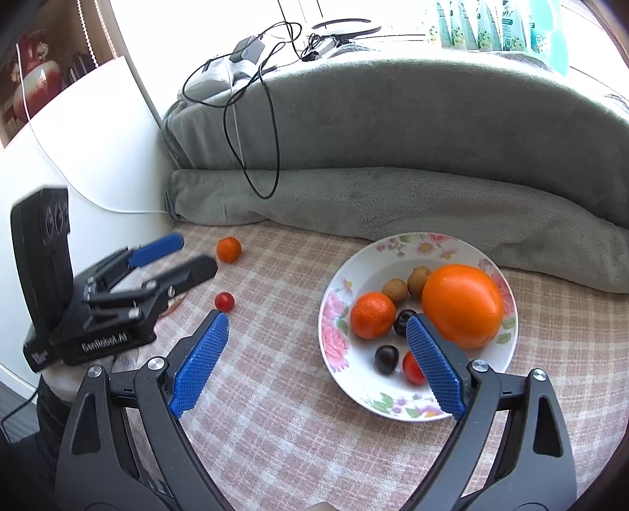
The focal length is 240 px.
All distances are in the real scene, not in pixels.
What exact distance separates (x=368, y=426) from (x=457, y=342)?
0.332ft

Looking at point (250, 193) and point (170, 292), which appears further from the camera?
point (250, 193)

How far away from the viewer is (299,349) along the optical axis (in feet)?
0.74

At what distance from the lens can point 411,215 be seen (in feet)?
0.82

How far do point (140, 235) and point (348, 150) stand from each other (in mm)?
430

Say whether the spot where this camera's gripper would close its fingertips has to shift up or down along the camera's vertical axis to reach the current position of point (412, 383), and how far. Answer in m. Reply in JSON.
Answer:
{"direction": "down", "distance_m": 0.073}

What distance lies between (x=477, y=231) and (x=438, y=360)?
19.3 centimetres

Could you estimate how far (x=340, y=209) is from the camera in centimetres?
27.9

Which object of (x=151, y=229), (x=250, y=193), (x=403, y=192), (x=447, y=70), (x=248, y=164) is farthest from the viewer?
(x=151, y=229)

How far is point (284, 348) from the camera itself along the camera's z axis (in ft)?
0.76

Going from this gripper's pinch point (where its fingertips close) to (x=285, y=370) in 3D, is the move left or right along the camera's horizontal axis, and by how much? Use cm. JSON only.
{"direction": "left", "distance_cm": 3.1}

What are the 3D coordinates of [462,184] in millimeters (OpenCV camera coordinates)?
(151, -66, 211)

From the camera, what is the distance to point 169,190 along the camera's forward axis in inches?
16.02

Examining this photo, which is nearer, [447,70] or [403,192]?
[447,70]

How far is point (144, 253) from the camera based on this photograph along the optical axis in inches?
7.26

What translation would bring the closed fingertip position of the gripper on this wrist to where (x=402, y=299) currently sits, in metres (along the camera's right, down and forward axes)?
(0.077, 0.010, 0.077)

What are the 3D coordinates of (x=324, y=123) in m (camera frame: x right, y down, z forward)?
(0.010, -0.143, 0.252)

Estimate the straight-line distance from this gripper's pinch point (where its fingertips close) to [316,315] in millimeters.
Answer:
121

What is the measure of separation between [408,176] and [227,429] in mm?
322

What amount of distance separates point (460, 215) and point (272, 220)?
0.837ft

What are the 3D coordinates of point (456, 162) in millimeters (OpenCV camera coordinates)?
(148, -90, 214)

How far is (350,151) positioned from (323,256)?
5.15 inches

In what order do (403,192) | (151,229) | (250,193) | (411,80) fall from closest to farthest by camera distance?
(411,80) < (403,192) < (250,193) < (151,229)

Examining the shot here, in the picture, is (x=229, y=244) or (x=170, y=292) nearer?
(x=170, y=292)

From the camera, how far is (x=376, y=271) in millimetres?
237

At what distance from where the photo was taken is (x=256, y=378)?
214 mm

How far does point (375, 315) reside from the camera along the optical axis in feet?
0.61
